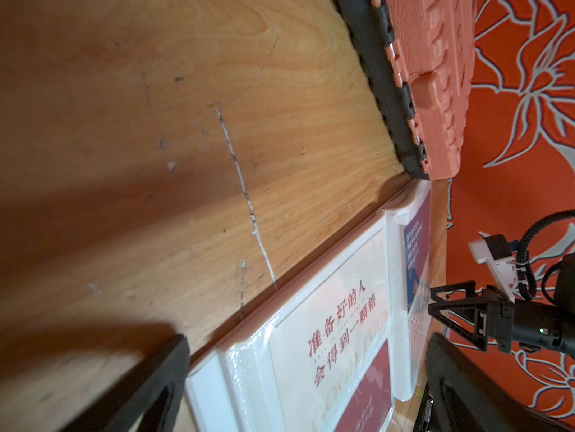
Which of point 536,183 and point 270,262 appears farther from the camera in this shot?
point 536,183

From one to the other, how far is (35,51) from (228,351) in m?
0.12

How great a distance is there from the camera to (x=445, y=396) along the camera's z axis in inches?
3.17

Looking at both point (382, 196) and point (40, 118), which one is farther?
point (382, 196)

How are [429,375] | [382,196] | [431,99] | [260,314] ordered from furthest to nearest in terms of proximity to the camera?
[382,196] → [431,99] → [260,314] → [429,375]

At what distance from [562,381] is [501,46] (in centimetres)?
77.9

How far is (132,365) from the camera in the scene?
8.9 centimetres

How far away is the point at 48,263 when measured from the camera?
0.237 ft

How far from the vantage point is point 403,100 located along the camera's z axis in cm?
19.1

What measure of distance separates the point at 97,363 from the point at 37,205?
4.8 cm

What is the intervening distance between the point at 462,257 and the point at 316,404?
0.66 meters

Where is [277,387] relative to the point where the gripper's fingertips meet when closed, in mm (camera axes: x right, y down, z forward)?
(-13, 42, 42)

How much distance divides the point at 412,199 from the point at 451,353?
0.20m

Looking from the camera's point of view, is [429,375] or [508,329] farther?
[508,329]

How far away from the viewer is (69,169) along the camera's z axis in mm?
73

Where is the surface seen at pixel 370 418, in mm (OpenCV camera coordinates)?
(85, 193, 245)

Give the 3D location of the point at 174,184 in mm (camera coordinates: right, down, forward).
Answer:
(-42, -11, 94)

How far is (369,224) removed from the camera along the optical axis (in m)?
0.21

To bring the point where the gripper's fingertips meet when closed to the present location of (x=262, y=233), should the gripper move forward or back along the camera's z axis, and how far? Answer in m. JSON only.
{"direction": "forward", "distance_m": 0.032}

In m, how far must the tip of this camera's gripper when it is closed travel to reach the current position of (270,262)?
0.05

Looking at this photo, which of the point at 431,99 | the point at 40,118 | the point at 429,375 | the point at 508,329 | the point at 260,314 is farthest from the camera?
the point at 508,329

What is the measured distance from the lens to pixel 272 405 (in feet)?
0.45

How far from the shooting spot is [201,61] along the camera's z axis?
0.10 meters

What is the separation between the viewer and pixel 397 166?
27.2 cm

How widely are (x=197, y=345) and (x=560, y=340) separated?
485 mm

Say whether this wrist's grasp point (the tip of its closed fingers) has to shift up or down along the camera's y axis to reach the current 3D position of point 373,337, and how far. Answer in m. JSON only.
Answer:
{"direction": "down", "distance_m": 0.063}

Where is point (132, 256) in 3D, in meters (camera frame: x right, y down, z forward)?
(-0.052, 0.012, 0.087)
